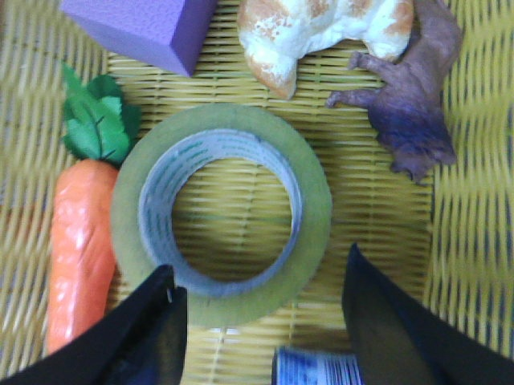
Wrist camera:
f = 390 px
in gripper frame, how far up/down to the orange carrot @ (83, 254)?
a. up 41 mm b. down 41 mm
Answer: b
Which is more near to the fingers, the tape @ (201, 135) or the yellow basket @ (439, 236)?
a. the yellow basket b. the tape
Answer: b
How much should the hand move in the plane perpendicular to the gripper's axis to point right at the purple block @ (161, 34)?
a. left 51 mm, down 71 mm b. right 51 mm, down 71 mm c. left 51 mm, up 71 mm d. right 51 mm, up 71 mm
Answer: c
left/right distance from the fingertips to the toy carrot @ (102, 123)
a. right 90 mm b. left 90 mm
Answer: b
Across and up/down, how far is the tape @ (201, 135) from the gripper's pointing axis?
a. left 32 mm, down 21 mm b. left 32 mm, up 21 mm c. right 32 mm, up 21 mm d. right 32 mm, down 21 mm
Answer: b
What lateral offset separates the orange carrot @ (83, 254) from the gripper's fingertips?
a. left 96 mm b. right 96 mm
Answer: a
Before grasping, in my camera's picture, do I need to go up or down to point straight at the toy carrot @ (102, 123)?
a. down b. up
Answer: b
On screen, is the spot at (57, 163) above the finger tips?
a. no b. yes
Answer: b
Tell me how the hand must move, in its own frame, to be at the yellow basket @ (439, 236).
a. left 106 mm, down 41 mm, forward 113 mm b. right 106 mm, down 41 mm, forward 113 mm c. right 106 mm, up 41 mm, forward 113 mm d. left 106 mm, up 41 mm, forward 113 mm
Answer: b
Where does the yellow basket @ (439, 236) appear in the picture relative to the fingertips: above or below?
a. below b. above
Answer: b
